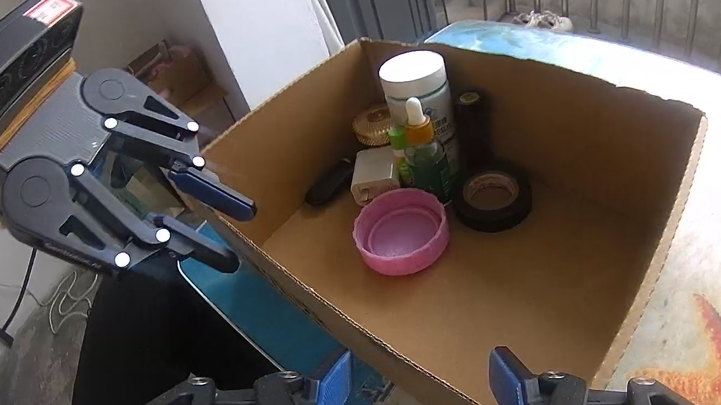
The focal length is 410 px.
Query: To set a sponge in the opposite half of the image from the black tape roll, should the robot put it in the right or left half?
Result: Left
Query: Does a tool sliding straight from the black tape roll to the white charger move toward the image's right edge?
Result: No
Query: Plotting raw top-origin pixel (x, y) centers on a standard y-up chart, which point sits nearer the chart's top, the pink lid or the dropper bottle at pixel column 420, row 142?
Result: The pink lid
